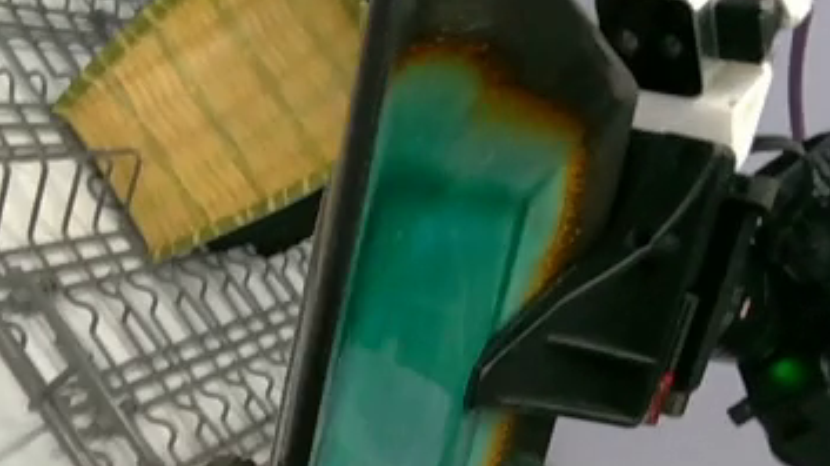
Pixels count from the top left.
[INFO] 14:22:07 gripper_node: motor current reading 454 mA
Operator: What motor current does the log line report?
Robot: 454 mA
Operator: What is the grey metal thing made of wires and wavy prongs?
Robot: A dish rack
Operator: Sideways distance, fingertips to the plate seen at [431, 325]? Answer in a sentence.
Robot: The sideways correction needed to align the end effector with the plate seen at [431, 325] is 0.4 in right.
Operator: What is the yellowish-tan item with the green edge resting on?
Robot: A grey metal wire rack
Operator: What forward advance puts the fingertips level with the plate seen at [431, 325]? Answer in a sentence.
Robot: The axial distance from the jaws to the plate seen at [431, 325] is 2.8 in.
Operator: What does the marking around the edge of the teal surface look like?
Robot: It is a speckled, rusty orange-brown border that fades into the teal and the black rim.
